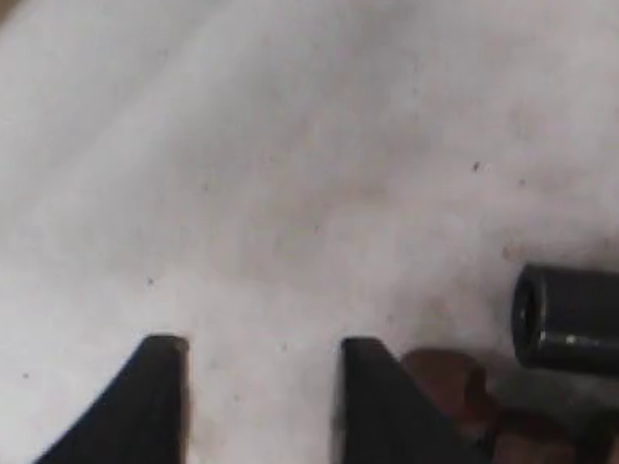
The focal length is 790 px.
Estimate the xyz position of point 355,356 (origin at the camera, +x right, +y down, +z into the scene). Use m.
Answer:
(0.006, 0.016, 0.107)

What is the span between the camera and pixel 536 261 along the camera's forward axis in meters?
0.148

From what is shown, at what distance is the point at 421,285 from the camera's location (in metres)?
0.149

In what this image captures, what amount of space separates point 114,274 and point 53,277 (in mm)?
12

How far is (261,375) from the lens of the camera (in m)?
0.153

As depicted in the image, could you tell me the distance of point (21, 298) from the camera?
151 millimetres

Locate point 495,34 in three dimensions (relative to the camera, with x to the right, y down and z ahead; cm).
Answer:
(3.3, -3.5, 14.2)

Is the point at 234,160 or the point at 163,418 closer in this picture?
the point at 163,418

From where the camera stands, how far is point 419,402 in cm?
9.6

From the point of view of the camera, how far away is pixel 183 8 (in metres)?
0.142

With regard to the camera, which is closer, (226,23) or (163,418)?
(163,418)

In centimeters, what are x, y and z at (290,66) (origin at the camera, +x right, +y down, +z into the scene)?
(-0.3, -3.0, 14.3)

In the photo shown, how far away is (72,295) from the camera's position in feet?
0.496

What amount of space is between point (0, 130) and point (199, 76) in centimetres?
4.0

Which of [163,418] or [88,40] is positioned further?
[88,40]

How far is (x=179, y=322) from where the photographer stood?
15.2cm

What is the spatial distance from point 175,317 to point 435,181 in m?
0.055

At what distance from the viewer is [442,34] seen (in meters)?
0.142

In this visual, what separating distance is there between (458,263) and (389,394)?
57mm

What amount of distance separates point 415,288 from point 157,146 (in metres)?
0.055

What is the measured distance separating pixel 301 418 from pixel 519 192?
0.058 m
